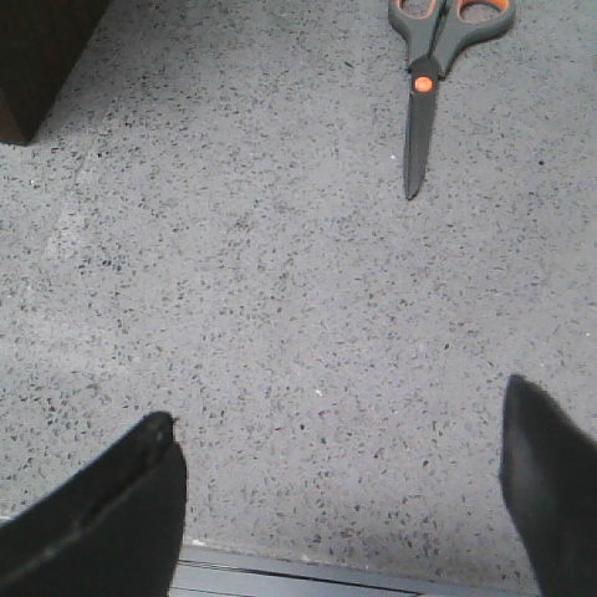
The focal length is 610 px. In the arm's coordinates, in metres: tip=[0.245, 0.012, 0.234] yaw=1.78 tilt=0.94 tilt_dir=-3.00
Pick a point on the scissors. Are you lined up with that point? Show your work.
Scissors: pixel (435, 36)
Going straight down, the gripper lands at: (322, 567)
Offset right in the image ≈ 0.069 m
Offset up in the image ≈ 0.298 m
Image right, in the arm's axes = (cos(yaw), sin(yaw)) = (cos(1.78), sin(1.78)) = (-0.208, 0.978)
Image up, in the arm's axes = (-sin(yaw), cos(yaw)) = (-0.978, -0.208)
Move = offset right × image right + offset up × image up = 0.069 × (-0.208, 0.978) + 0.298 × (-0.978, -0.208) = (-0.306, 0.005) m
Goal = tip + move = (0.245, 0.012) + (-0.306, 0.005) = (-0.061, 0.017) m
Length of the move = √((-0.306)² + 0.005²) = 0.306 m
Lined up (within 0.02 m)? 0.306 ≥ 0.02, so no
